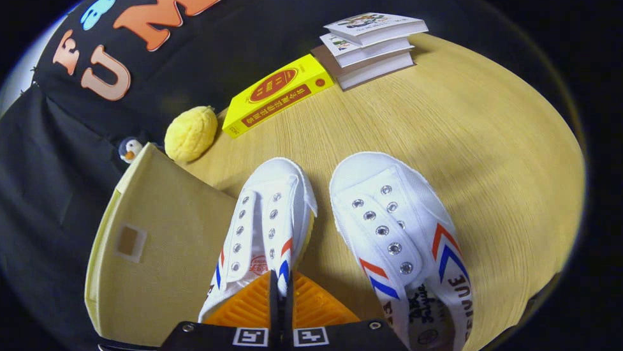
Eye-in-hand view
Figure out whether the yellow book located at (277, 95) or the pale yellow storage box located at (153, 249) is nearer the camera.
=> When the pale yellow storage box located at (153, 249) and the yellow book located at (277, 95) are compared by distance to the camera, the closer is the pale yellow storage box.
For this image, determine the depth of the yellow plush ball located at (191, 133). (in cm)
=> Looking through the camera, the yellow plush ball located at (191, 133) is about 43.9 cm away.
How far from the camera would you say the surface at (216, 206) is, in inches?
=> Along the camera's viewing axis, the surface at (216, 206) is 10.2 in out.
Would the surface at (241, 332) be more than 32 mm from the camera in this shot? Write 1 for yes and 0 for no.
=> 1
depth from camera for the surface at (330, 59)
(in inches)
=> The depth of the surface at (330, 59) is 15.3 in.
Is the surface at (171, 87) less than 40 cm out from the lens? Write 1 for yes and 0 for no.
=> 0
